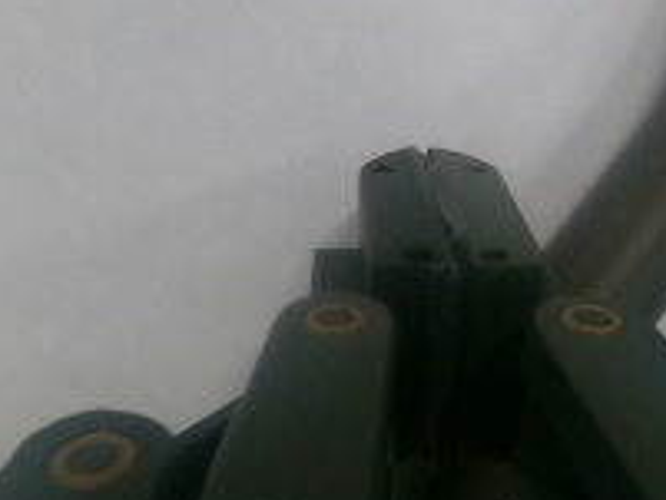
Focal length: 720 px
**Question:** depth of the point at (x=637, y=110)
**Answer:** approx. 114 mm

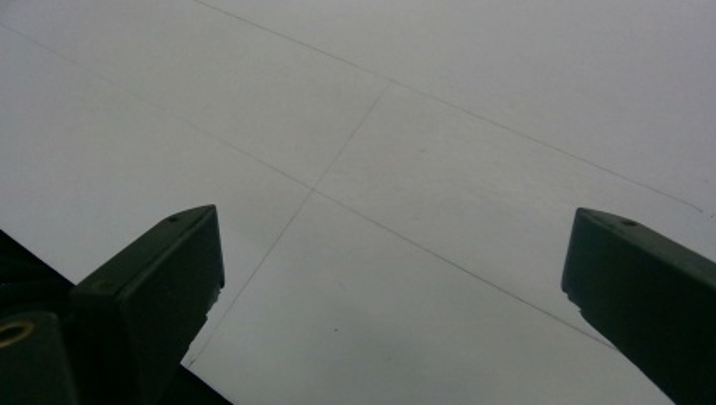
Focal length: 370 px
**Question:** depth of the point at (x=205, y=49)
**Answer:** approx. 261 mm

